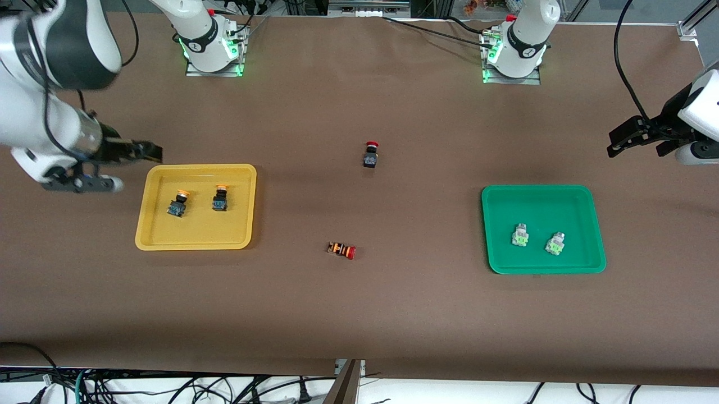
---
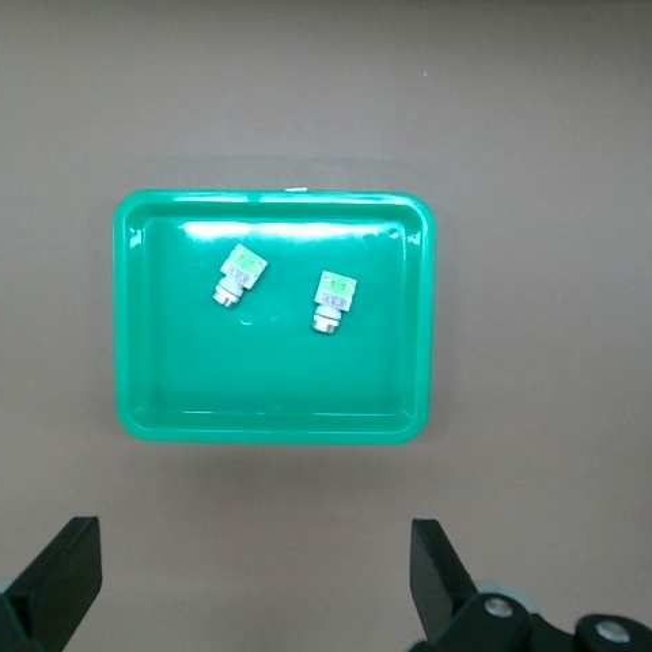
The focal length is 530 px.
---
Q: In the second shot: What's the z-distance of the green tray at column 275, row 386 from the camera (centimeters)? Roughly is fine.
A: About 58cm
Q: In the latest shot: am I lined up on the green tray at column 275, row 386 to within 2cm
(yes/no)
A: No
